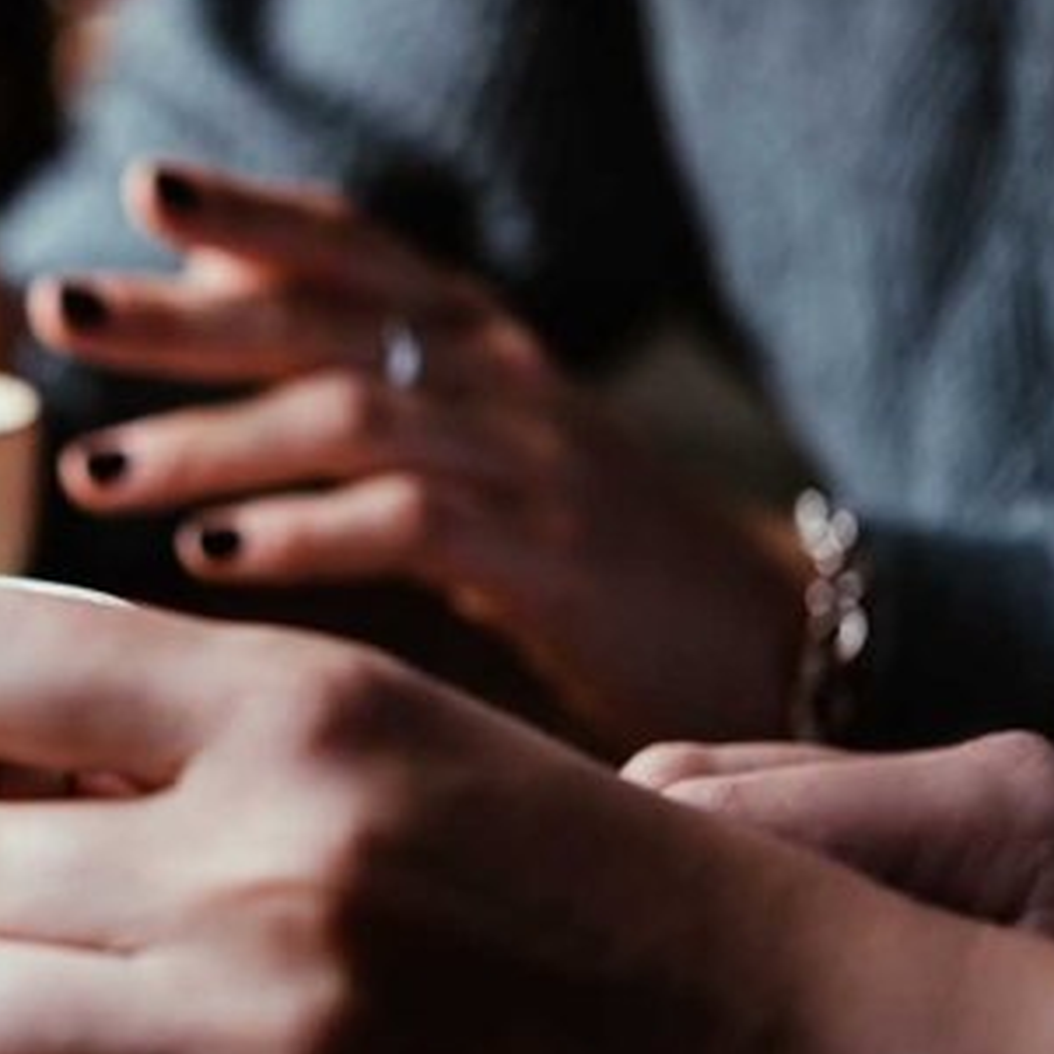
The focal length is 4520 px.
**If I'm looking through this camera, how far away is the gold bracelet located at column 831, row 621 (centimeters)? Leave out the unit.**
104.2

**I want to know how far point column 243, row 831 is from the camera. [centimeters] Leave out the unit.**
66.3

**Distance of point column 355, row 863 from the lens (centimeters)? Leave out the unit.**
65.4

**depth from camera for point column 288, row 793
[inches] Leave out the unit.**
26.0

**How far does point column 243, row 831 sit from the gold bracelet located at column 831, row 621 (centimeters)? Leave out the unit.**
40.9

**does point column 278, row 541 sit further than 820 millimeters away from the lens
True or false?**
True

